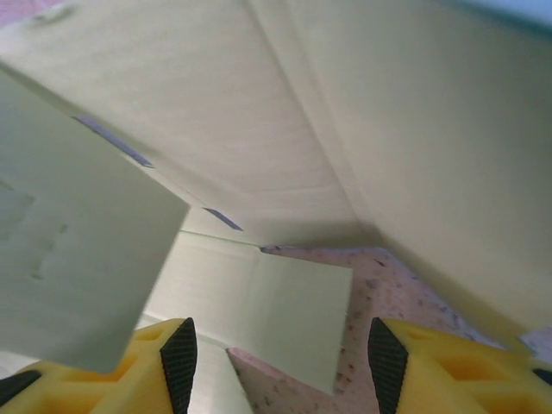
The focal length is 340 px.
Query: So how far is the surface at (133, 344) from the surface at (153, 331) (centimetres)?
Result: 0.8 cm
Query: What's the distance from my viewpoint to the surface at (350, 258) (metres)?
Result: 0.118 m
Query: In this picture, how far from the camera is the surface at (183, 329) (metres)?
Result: 0.083 m
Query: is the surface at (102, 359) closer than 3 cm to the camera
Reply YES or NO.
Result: NO
